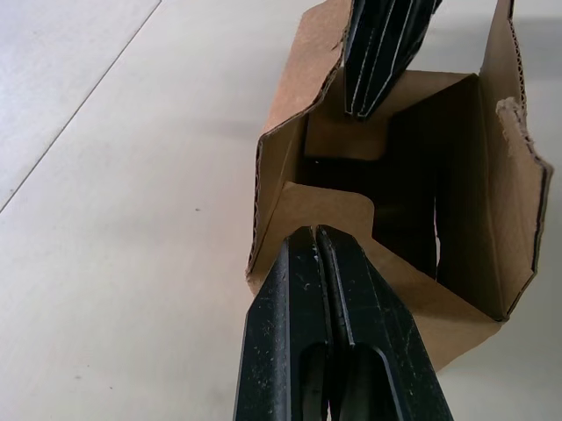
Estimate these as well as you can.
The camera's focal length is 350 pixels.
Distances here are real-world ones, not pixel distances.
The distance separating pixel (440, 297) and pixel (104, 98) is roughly 23 centimeters.
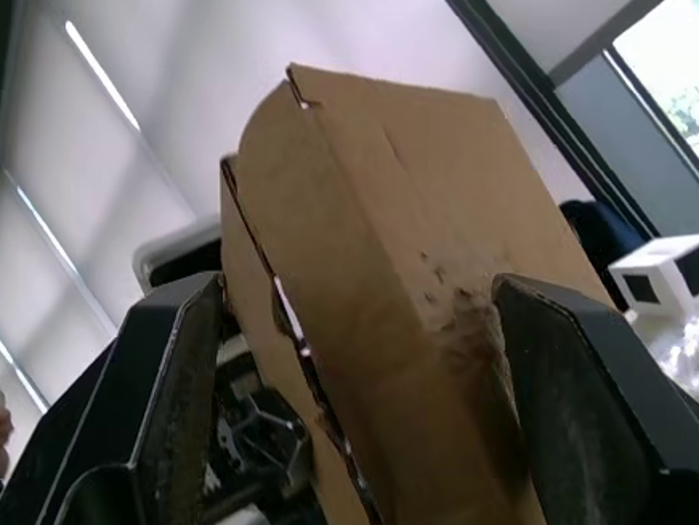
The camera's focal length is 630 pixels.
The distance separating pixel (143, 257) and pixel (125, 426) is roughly 14 centimeters.
